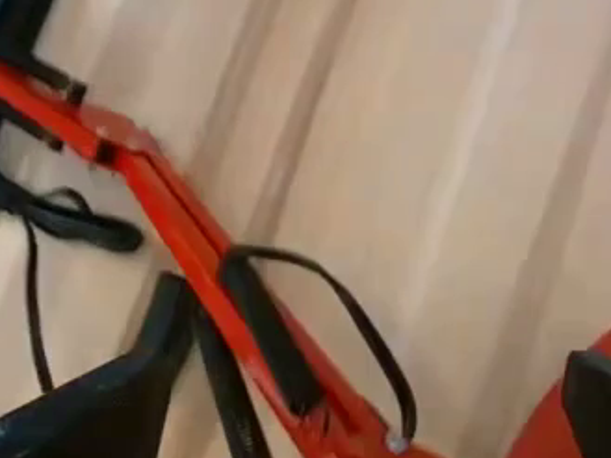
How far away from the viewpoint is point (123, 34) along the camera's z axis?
1.159 feet

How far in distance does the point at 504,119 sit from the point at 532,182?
0.100 feet

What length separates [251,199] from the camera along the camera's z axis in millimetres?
289

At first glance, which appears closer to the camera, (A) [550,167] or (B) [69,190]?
(A) [550,167]

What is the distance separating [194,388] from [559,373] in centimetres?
20.3

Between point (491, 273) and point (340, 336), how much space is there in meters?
0.066

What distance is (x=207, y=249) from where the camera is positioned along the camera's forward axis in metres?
0.211

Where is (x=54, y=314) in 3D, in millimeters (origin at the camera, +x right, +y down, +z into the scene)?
(-134, 46, 315)

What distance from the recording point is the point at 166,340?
0.255 metres

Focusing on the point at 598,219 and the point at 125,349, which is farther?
the point at 125,349

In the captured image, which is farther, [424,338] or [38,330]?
[38,330]

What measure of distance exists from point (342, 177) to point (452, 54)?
72 millimetres

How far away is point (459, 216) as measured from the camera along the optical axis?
249 mm

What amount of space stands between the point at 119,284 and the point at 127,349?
34 mm

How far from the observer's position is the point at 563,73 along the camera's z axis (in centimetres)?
25.0

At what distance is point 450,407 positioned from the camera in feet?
0.750

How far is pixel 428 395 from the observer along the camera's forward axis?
23.3 centimetres

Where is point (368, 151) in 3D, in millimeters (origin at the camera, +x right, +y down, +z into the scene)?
(28, -34, 273)

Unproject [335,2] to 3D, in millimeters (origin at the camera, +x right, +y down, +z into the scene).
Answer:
(14, -111, 304)

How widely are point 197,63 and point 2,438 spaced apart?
0.285 meters

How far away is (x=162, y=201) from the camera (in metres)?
0.222
